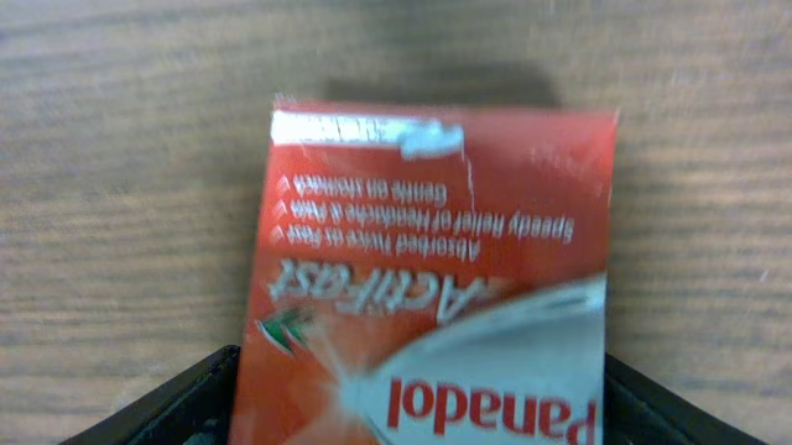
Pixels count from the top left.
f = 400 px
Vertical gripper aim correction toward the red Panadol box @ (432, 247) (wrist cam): up
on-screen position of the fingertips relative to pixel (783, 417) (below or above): above
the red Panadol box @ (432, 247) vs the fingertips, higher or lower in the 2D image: higher
